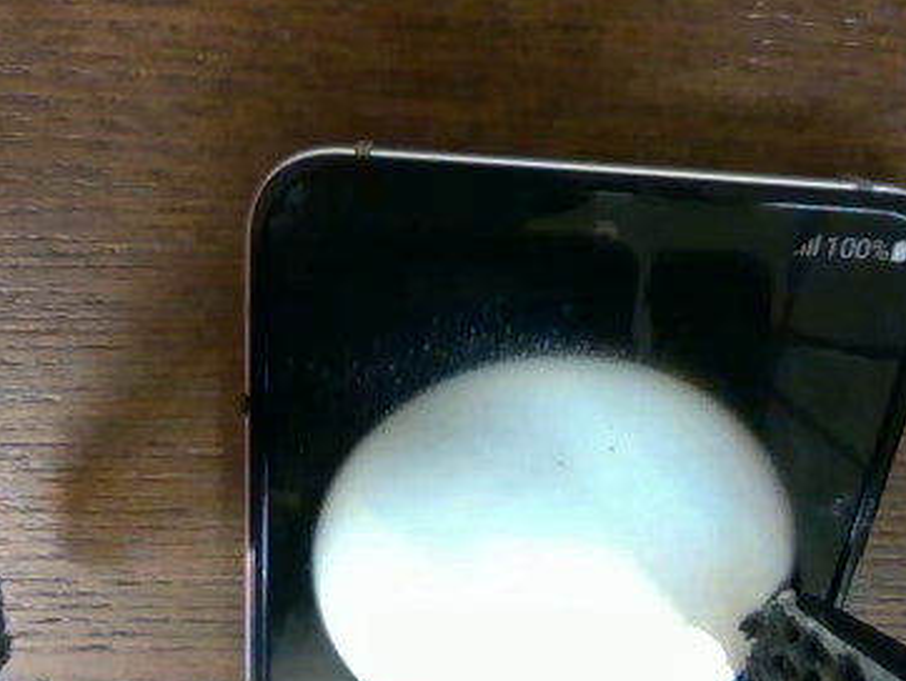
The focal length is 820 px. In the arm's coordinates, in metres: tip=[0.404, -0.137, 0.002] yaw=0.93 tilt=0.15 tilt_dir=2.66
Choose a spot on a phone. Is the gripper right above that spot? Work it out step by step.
Phone: at (446, 264)
Where the gripper would land: (388, 616)
Error right in the picture: about 0.006 m
Error up in the picture: about 0.043 m
Picture right, in the arm's axes = (cos(yaw), sin(yaw)) = (cos(0.93), sin(0.93)) = (0.598, 0.802)
Picture up, in the arm's axes = (-sin(yaw), cos(yaw)) = (-0.802, 0.598)
Move = error right * picture right + error up * picture up = 0.006 * (0.598, 0.802) + 0.043 * (-0.802, 0.598) = (-0.031, 0.031) m
Target = tip + move = (0.404, -0.137) + (-0.031, 0.031) = (0.373, -0.106) m
Length of the move = sqrt((-0.031)^2 + 0.031^2) = 0.044 m
Lined up (within 0.02 m)? 0.044 >= 0.02, so no
